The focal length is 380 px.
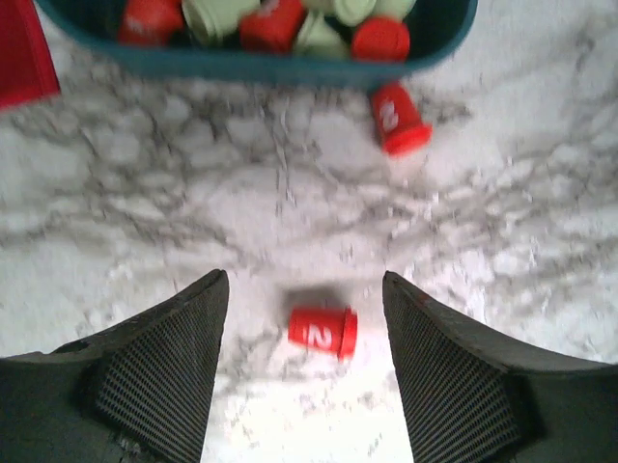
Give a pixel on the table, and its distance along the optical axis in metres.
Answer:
(280,222), 0.268 metres

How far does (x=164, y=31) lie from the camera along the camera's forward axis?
0.23 metres

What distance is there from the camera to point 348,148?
0.899ft

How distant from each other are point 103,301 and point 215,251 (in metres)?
0.08

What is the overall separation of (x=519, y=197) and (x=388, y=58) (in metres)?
0.15

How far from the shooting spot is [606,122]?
30.0cm

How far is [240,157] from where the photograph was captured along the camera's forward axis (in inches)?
10.42

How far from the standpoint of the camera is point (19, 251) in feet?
0.81

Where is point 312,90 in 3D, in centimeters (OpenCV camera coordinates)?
(0.3, -10.3, 27.1)

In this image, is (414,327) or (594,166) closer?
(414,327)

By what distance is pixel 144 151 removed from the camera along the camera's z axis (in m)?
0.26

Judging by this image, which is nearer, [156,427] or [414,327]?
[156,427]

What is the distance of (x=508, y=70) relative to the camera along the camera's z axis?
28.9cm

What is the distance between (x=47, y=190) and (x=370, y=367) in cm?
25.4

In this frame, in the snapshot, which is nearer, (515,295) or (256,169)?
(256,169)

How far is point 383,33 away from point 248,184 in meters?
0.13

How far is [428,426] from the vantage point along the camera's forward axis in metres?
0.09

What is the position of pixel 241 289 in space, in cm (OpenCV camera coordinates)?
(-4.7, 4.0, 26.5)
